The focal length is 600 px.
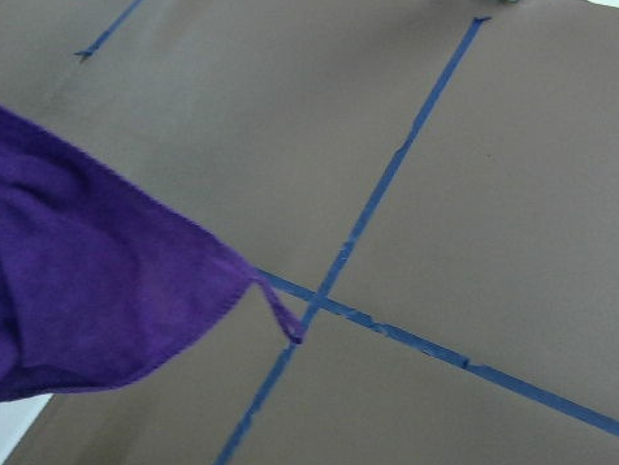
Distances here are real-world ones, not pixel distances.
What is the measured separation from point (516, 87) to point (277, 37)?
26.2cm

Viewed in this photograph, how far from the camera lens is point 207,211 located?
558 millimetres

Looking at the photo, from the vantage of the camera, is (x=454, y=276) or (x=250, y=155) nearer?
(x=454, y=276)

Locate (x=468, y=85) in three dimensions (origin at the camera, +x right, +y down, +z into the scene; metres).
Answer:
(0.152, -0.140, 0.572)

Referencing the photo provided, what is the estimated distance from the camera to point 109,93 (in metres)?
0.671

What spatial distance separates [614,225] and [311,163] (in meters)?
0.265

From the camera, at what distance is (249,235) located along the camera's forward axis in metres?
0.534

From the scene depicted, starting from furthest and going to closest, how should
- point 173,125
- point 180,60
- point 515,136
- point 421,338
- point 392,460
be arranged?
point 180,60 > point 173,125 > point 515,136 > point 421,338 > point 392,460

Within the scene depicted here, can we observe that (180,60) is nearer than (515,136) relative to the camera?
No

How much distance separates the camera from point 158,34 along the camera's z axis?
70.7 cm

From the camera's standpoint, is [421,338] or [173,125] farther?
[173,125]

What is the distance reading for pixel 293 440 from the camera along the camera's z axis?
1.413 feet

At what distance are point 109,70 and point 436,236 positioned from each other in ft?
1.388

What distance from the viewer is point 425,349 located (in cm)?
44.6

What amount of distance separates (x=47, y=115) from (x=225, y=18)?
223 millimetres

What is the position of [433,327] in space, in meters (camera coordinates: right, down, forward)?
(0.095, 0.073, 0.453)

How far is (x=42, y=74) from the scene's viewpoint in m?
0.712

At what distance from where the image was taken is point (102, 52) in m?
0.710

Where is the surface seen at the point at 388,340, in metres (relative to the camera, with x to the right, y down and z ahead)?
(0.060, 0.083, 0.456)

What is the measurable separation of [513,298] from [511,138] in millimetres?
157

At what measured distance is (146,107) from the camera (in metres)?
0.648

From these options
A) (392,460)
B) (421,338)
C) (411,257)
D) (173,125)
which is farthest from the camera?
(173,125)

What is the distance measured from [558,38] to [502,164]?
0.162 m
